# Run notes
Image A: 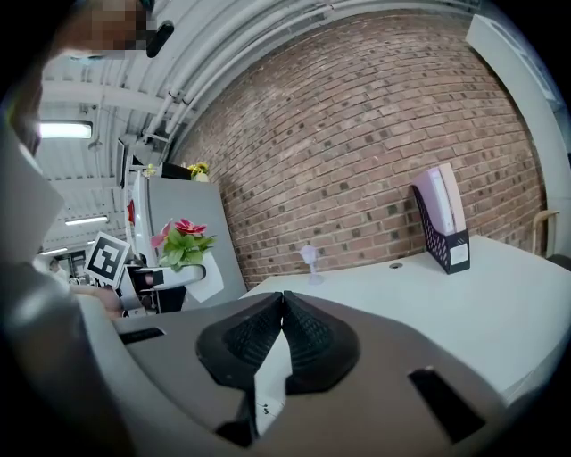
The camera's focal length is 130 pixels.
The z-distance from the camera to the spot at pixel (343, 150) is 59 centimeters.
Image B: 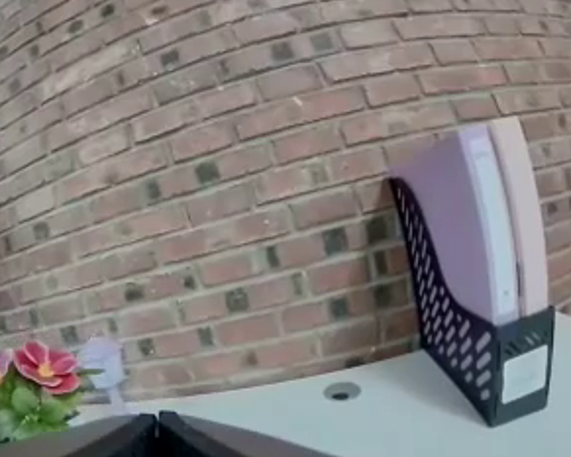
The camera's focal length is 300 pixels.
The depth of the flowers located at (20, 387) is 14 centimeters.
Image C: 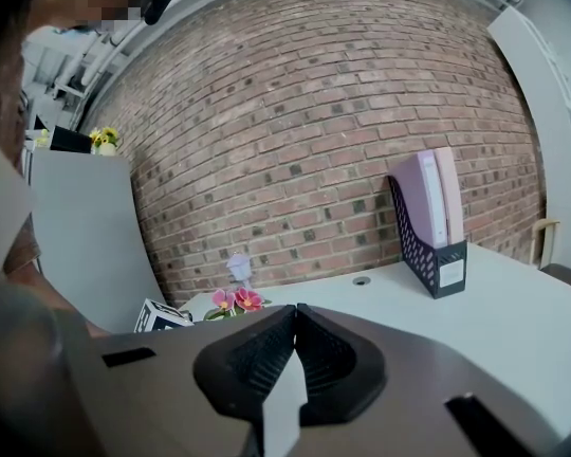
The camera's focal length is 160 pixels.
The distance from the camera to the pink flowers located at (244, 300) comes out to 28 centimeters.
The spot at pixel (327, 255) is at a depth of 56 centimeters.
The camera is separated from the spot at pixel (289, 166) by 54 centimeters.
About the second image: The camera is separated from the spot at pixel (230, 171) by 52 centimeters.
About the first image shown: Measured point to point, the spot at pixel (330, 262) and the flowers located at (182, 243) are 67 centimeters apart.
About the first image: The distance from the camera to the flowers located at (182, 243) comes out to 18 centimeters.
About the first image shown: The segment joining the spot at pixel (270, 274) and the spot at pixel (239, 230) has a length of 40 centimeters.
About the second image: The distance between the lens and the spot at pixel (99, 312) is 48 centimeters.
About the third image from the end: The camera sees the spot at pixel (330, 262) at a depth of 69 centimeters.
